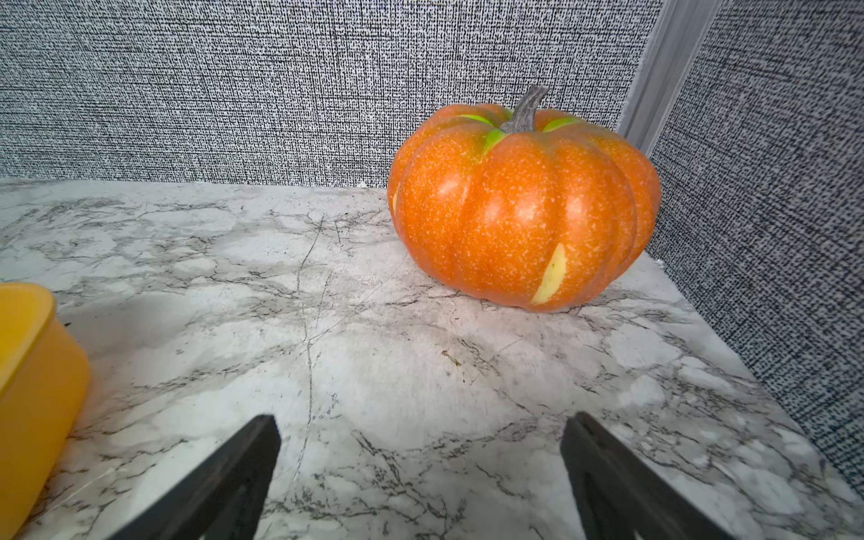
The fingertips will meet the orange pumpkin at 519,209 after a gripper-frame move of 60 mm right, 31 mm up and 123 mm forward.
